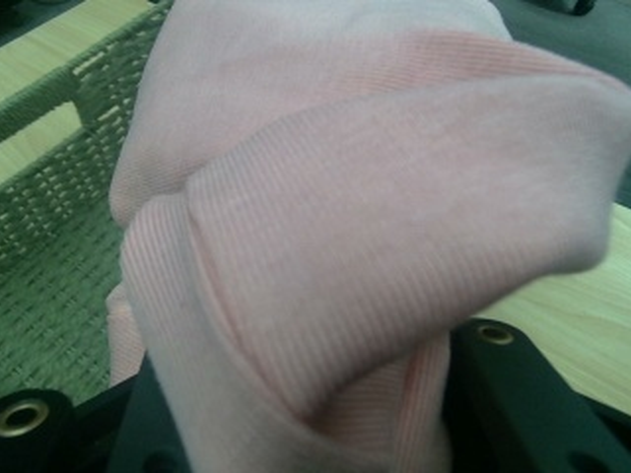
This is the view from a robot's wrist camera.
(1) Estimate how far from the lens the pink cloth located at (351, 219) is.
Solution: 0.057m
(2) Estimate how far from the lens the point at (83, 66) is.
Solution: 0.262m
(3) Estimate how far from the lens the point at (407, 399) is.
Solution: 0.070m
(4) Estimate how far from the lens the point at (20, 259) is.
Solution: 0.295m
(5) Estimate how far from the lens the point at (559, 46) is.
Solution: 1.581m
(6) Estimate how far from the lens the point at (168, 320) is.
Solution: 0.059m
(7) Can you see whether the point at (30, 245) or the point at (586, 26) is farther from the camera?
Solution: the point at (586, 26)
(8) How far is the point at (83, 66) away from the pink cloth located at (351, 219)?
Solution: 0.278m
